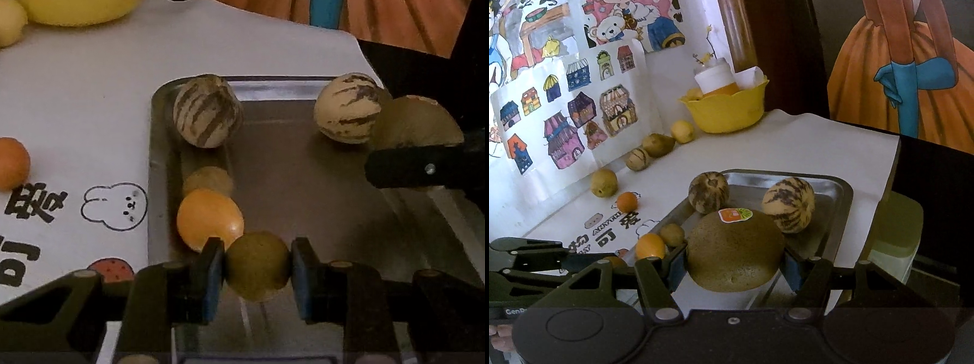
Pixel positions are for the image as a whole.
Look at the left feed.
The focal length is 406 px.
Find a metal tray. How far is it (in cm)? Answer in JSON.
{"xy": [308, 203], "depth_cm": 25.4}
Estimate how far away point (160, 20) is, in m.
0.48
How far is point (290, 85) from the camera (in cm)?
35.6
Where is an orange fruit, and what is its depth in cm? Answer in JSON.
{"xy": [210, 219], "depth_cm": 19.6}
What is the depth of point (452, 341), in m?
0.06
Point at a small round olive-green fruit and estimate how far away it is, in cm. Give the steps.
Pixel: (257, 265)
Opposite edges: (258, 230), (258, 301)
Size in the image = 301 - 230 = 71 px
Actual size ~ 2.5 cm
Depth = focal length * actual size / size in the image = 406 * 2.5 / 71 = 14.3 cm
